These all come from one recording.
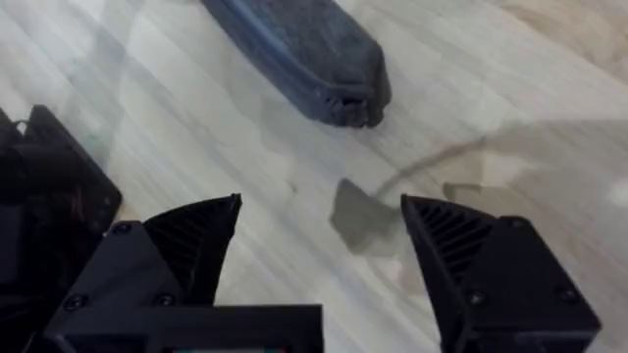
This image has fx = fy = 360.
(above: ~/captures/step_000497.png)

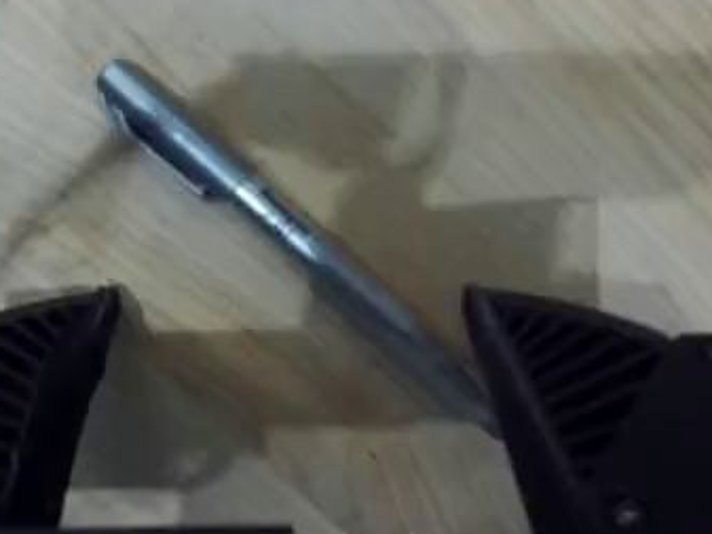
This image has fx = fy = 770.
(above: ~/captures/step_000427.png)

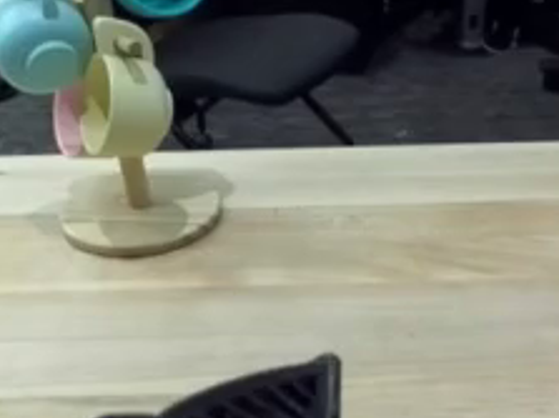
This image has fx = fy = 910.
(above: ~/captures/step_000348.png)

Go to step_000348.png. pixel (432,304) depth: 46.8 centimeters
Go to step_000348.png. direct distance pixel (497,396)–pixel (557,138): 205.6 centimeters
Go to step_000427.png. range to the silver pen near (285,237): 19.9 centimeters
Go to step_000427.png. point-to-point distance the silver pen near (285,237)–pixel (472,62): 6.5 centimeters
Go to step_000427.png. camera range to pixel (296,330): 21.0 centimeters
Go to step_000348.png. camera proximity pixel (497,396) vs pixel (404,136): pixel (497,396)
